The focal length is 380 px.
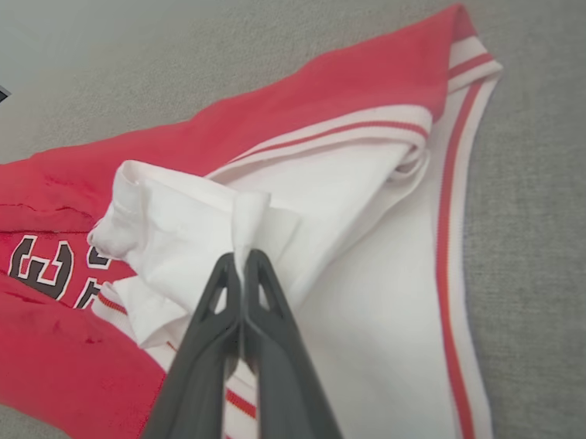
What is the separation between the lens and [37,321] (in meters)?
0.197

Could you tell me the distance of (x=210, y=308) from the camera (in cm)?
8.4

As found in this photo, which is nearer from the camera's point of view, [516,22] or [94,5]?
[516,22]

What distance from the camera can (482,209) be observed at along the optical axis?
0.142 metres

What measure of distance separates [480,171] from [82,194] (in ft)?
0.716

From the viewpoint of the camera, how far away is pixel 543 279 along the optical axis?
125mm

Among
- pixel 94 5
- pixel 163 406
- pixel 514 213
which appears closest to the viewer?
pixel 163 406

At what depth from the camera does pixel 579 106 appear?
0.148 m

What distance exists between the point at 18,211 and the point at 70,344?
132 millimetres

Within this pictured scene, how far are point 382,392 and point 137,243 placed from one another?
11.0 cm

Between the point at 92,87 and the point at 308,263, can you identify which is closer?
the point at 308,263

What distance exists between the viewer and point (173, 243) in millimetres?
133

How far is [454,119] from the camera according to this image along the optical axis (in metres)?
0.164

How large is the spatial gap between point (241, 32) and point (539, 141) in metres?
0.215

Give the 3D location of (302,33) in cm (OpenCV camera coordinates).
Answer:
(0.5, -11.6, 24.2)

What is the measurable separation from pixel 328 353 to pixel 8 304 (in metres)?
0.210

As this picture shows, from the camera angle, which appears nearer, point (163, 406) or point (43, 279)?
point (163, 406)

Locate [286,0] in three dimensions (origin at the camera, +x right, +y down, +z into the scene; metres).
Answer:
(-0.005, -0.158, 0.278)

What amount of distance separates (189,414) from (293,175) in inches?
3.95

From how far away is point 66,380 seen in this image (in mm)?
170

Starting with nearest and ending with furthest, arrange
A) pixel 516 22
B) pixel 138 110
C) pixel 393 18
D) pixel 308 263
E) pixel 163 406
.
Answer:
pixel 163 406, pixel 308 263, pixel 516 22, pixel 393 18, pixel 138 110

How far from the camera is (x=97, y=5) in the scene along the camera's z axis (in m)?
0.667

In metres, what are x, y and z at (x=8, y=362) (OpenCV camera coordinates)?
(-0.163, 0.082, 0.192)
